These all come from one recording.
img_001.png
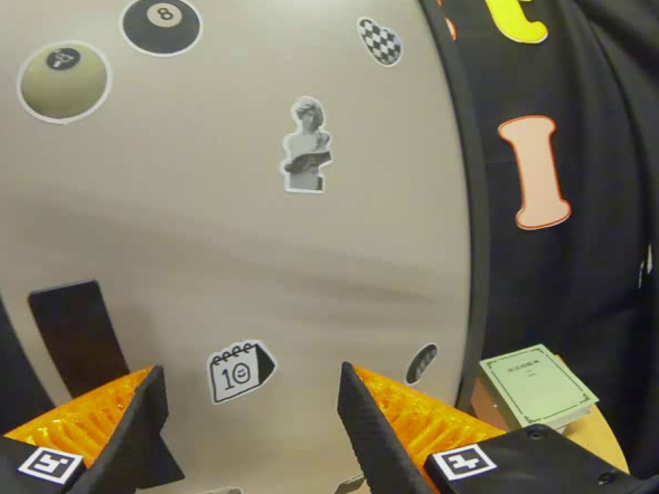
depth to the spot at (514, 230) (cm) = 82.0
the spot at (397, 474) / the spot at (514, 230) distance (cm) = 87.2
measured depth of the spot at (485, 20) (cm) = 70.8
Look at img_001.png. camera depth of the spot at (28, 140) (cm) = 11.1
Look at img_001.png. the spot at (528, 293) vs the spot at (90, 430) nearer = spot at (90, 430)
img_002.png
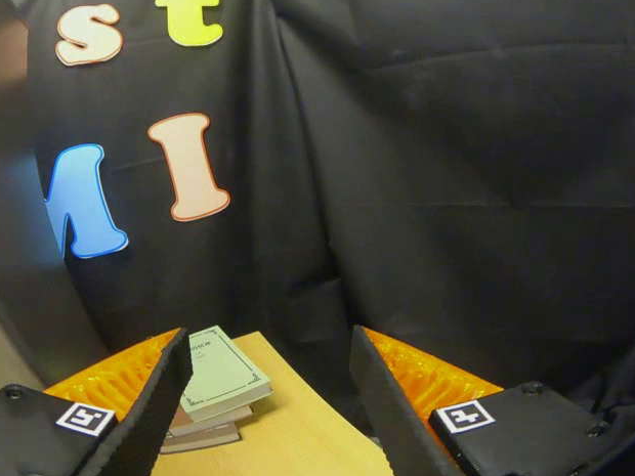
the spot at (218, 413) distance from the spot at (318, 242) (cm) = 57.2
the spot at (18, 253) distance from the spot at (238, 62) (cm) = 81.2
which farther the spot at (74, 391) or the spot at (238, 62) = spot at (238, 62)
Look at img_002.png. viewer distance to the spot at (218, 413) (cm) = 48.8
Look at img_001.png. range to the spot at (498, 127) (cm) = 76.9
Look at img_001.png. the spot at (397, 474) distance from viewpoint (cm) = 7.9
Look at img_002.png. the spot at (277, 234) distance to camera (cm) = 91.2
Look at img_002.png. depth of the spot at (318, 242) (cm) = 91.4
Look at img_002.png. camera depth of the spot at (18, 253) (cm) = 30.2
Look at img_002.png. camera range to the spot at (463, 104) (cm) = 57.3
